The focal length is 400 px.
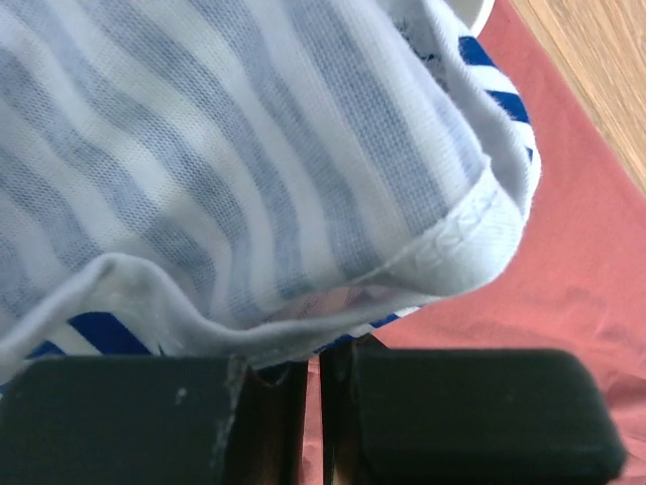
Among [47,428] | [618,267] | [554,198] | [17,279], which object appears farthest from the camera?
[618,267]

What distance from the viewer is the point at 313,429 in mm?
196

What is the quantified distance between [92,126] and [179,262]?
0.074ft

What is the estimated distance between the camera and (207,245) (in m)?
0.063

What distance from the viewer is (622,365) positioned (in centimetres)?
27.3

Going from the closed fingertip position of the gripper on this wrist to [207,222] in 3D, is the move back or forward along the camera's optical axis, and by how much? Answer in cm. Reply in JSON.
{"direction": "back", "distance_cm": 8.8}

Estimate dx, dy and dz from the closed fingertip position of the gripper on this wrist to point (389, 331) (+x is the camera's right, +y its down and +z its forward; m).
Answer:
(0.036, 0.025, 0.048)

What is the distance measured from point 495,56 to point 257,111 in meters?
0.130

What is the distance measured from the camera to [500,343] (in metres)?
0.216

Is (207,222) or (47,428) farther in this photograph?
(207,222)

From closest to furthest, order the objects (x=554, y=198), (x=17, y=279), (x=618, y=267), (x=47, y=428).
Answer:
(x=47, y=428) → (x=17, y=279) → (x=554, y=198) → (x=618, y=267)

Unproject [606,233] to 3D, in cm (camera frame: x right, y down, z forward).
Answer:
(15.2, -0.6, 21.1)

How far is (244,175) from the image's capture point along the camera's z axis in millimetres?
57

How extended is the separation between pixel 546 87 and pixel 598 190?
6.8 cm

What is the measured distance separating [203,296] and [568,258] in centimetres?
20.6

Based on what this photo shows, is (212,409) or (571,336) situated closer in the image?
(212,409)

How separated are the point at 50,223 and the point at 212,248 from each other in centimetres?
2.3

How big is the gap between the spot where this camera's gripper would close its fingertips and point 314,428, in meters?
0.086

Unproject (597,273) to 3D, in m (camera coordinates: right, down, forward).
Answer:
(0.154, 0.016, 0.221)

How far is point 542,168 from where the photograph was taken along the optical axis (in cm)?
17.6

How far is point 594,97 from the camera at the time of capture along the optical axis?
6.74 inches

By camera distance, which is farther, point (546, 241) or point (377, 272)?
point (546, 241)

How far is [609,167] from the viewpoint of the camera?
191 millimetres

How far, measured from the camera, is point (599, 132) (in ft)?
0.592

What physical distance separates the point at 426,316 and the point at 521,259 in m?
0.054

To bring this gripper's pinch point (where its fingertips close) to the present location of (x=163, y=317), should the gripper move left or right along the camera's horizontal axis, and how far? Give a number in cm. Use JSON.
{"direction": "left", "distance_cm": 2.3}

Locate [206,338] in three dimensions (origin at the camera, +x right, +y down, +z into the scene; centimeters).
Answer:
(-1.9, 1.5, 6.2)
